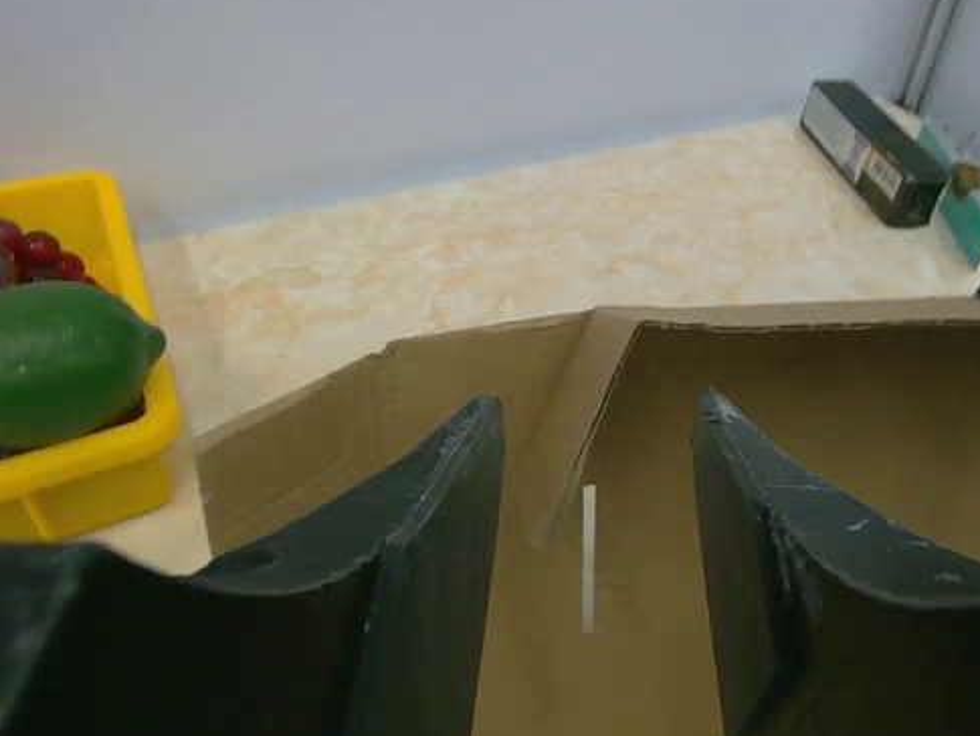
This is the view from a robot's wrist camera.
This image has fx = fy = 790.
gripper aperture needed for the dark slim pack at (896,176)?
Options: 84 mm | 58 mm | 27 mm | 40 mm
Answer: 58 mm
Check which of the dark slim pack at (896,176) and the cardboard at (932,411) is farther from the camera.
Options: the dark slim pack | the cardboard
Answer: the dark slim pack
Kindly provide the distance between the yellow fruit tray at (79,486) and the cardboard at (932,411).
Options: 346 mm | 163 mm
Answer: 346 mm
